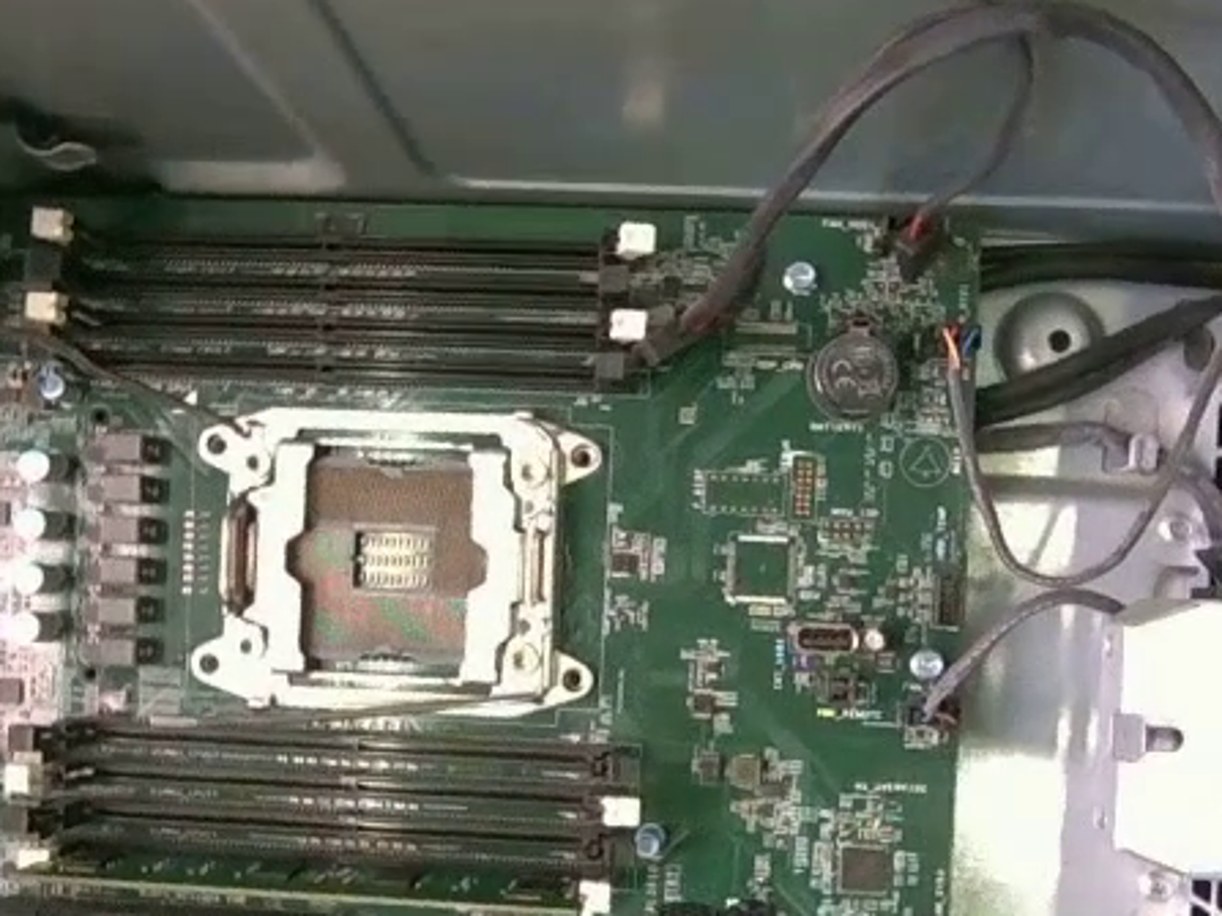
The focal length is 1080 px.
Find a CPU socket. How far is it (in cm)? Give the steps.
Pixel: (386, 537)
Endpoints: (221, 555), (555, 566)
Size in the image = √((555 − 221)² + (566 − 555)²) = 334 px
Real size ≈ 8.5 cm
Depth = focal length × real size / size in the image = 1080 × 8.5 / 334 = 27.5 cm
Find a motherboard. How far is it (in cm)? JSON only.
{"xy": [302, 638], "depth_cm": 27.3}
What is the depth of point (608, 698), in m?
0.273
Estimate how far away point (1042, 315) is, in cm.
28.3
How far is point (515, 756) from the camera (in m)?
0.269
